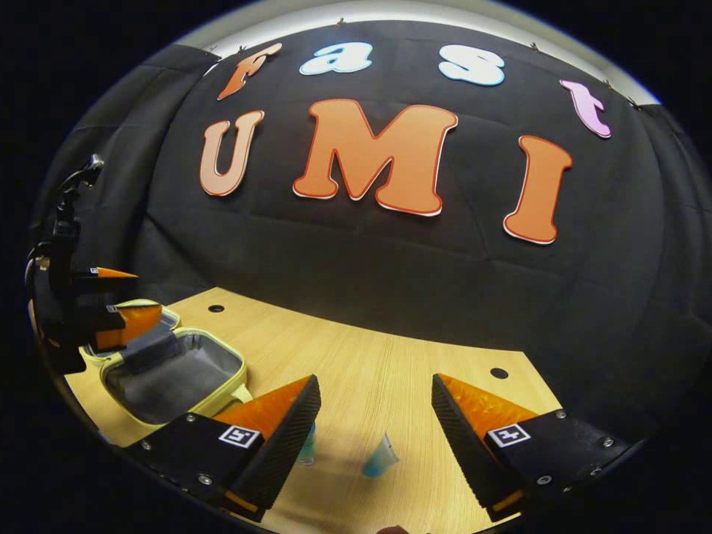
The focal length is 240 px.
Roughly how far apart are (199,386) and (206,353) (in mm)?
113

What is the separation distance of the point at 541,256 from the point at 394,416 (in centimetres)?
53.0

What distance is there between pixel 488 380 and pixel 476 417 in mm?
506

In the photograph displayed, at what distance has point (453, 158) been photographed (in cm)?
44.1

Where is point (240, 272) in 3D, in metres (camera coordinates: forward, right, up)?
(0.705, -0.375, -0.018)

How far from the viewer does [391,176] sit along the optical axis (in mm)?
490

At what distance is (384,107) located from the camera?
1.449 ft

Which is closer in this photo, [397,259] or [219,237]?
[397,259]

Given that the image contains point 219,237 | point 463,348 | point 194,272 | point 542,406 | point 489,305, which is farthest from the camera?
point 194,272

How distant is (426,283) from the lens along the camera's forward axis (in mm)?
565

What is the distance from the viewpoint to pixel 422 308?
0.592 meters

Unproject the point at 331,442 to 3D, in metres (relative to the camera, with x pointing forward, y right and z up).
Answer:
(0.275, -0.046, -0.312)

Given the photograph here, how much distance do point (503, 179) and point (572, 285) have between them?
385 millimetres

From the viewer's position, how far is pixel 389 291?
1.965 ft

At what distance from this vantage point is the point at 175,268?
2.460 feet

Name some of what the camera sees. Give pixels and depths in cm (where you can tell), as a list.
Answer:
- wooden table [371, 371]: 48.2 cm
- bottle [308, 445]
- tube [382, 456]
- suitcase [174, 371]

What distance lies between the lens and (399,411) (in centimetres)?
35.8

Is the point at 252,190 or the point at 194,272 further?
the point at 194,272
